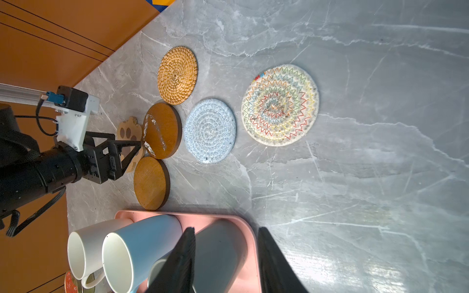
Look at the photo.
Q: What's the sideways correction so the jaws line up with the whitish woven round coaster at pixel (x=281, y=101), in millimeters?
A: Right: 74 millimeters.
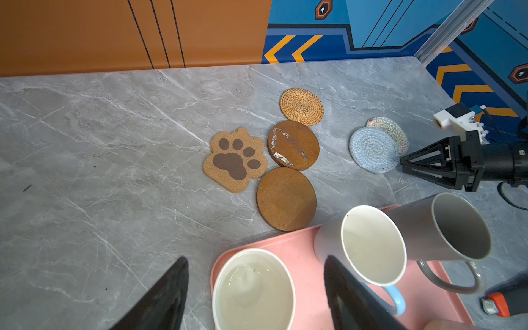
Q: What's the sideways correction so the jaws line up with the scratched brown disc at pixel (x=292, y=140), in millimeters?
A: Right: 77 millimeters.
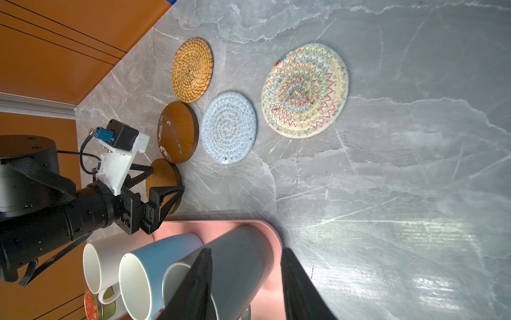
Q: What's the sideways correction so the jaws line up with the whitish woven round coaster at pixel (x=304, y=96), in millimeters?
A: Right: 69 millimeters.
